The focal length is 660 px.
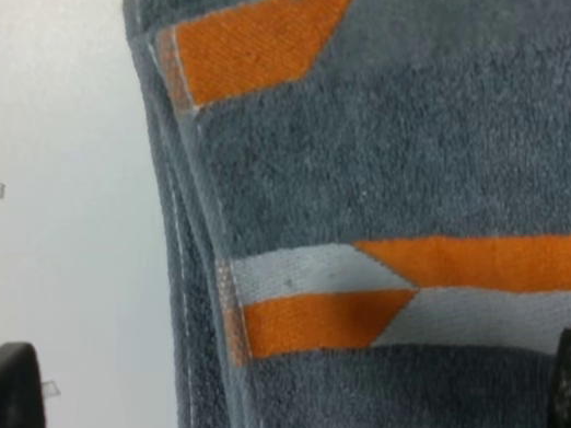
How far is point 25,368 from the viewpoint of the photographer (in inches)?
4.54

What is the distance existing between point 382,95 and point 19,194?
12.1 cm

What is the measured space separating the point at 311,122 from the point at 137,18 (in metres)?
0.056

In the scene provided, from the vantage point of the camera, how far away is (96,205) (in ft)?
0.686

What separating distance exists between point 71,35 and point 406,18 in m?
0.100

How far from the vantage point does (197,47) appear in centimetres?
17.5

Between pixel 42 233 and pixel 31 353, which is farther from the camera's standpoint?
pixel 42 233

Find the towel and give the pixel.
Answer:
[392, 281]

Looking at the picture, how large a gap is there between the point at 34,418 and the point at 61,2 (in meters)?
0.128

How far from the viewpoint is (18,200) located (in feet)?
0.701

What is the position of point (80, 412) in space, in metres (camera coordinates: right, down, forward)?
(-0.071, 0.069, 0.231)

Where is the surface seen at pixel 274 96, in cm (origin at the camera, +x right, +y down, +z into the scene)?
(-0.3, -3.0, 17.3)

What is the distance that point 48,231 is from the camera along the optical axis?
215 mm

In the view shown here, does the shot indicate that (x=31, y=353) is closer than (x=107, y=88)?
Yes

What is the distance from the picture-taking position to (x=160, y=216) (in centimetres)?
20.4

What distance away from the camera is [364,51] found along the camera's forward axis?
0.168 m

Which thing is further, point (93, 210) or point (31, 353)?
point (93, 210)

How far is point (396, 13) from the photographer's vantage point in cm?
16.7
